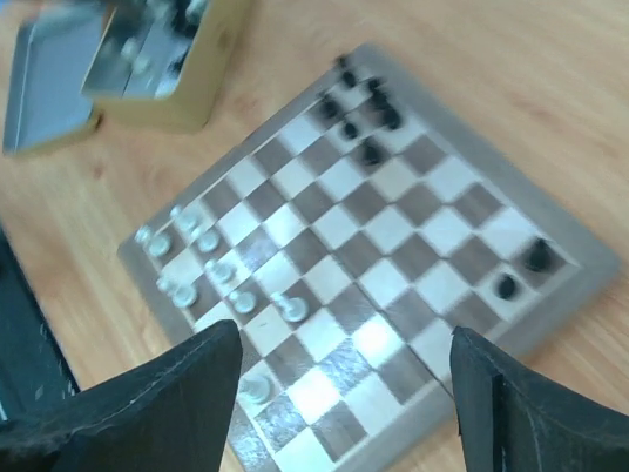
Measured from the fingertips, the white pawn at (293, 307) is 9.0 inches away.
The left/right gap between the gripper fingers and the board at (391, 241) measures 1.0 inches to the right.
The board at (391, 241) lies ahead of the gripper tips, along the gripper axis, by 7.0 inches.
